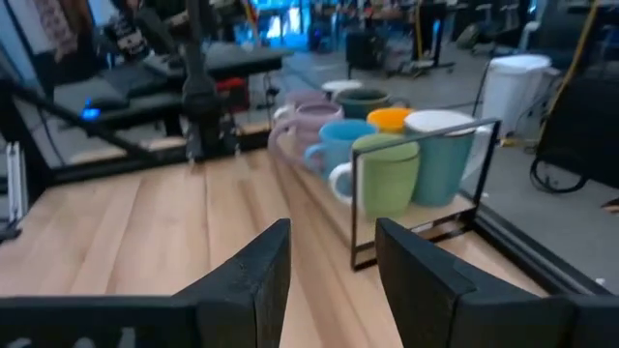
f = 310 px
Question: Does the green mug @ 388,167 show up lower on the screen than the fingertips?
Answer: no

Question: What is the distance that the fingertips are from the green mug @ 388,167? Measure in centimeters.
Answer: approximately 27.9 centimeters

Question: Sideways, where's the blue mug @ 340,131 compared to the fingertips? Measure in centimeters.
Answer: right 4.4 centimeters

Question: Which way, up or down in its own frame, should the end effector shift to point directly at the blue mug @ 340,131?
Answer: down

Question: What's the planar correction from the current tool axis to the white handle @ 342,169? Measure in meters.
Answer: right 0.035 meters, down 0.078 meters

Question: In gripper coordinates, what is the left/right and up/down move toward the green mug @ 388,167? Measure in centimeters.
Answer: right 8.6 centimeters, down 6.6 centimeters

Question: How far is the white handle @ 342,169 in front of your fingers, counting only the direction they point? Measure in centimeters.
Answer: approximately 28.5 centimeters

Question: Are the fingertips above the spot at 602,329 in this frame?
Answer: yes

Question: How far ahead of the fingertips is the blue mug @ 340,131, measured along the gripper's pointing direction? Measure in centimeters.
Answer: approximately 40.7 centimeters

